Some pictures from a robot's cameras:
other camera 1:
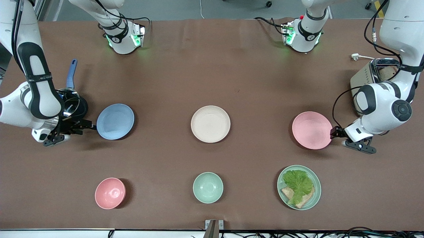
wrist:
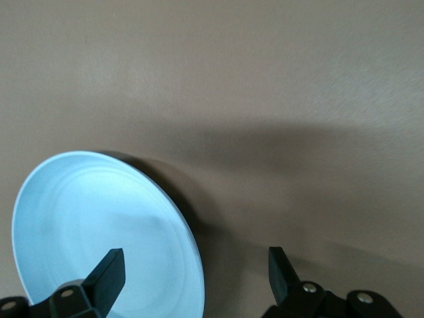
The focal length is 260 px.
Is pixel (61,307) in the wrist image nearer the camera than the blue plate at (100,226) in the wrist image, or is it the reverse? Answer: pixel (61,307) in the wrist image
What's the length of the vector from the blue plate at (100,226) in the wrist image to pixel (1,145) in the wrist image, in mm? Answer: 166 mm
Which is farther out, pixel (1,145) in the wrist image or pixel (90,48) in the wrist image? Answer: pixel (1,145) in the wrist image
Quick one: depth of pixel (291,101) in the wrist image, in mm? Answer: 169 mm
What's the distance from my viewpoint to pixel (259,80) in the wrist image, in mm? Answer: 175 mm
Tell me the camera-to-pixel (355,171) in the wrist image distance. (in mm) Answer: 160 mm
